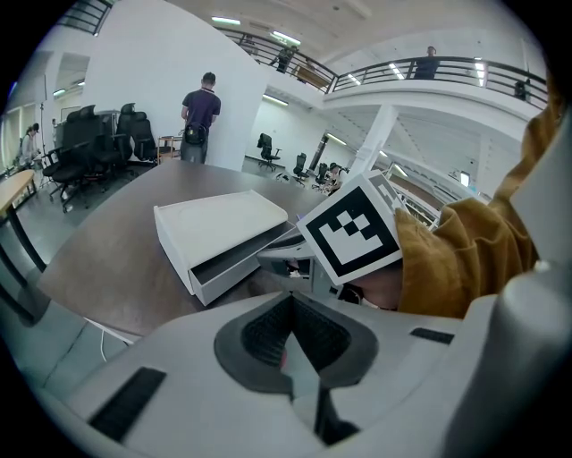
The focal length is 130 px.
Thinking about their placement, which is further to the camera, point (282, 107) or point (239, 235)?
point (282, 107)

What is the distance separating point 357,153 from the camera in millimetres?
2150

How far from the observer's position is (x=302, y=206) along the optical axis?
65.5cm

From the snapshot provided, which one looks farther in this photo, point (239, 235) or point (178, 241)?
point (239, 235)

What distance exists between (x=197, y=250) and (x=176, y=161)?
758 millimetres

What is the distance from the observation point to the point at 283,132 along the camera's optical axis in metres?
4.639

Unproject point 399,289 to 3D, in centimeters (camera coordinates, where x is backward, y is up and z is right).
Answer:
(-9.5, -5.7, 10.3)

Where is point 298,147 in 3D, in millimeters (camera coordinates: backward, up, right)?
(-5145, 3324, 473)

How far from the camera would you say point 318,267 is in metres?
0.126

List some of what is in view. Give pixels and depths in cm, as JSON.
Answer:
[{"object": "box", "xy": [222, 229], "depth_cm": 21.5}]

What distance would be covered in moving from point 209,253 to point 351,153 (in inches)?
285.22

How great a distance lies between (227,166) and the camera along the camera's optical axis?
2.481 m

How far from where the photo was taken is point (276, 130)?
14.771ft

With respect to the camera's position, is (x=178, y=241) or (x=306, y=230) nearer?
(x=306, y=230)

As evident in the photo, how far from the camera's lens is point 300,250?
0.151m

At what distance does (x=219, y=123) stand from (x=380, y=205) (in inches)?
114.00

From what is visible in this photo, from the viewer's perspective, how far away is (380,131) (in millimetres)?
1744

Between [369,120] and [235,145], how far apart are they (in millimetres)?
3860
